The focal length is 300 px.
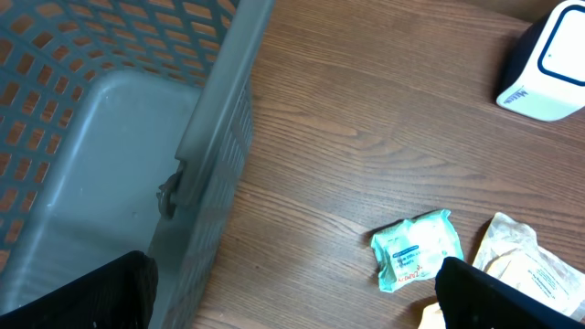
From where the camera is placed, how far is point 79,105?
15.06 inches

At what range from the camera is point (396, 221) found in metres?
0.40

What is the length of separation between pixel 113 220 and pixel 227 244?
0.476 feet

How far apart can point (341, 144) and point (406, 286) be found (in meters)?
0.20

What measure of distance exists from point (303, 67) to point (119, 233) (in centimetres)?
33.3

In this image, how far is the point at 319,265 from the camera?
38.6 centimetres

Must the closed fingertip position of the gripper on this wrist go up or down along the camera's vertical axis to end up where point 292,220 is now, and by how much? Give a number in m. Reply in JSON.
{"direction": "down", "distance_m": 0.040}

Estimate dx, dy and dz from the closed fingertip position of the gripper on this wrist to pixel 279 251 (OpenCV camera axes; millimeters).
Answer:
(-18, 79, 294)

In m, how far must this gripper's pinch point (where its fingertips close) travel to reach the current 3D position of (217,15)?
0.22

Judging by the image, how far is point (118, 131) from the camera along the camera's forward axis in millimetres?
393

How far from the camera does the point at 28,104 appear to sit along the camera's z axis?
0.33 m

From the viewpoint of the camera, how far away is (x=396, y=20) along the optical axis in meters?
0.45

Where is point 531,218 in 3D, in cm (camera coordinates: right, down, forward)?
(32.0, 7.2, 39.5)

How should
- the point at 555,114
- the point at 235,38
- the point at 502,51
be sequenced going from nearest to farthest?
the point at 235,38 < the point at 555,114 < the point at 502,51

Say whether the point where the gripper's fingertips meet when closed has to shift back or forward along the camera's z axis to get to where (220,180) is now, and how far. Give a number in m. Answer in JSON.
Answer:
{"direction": "forward", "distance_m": 0.180}

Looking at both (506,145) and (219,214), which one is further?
(506,145)

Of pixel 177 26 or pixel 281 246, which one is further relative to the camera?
pixel 281 246

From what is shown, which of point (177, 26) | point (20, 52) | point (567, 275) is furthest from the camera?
point (567, 275)

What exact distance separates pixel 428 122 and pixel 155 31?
1.180ft

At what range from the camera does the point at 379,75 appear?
1.416 feet

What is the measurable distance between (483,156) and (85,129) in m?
0.54

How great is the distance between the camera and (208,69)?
0.34 m

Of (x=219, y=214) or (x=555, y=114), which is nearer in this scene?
(x=219, y=214)

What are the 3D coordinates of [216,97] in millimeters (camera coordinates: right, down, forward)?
(-42, -37, 162)

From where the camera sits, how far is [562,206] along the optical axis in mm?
397

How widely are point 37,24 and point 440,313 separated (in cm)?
54.4

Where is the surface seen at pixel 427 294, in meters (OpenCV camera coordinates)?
(0.172, 0.166, 0.379)
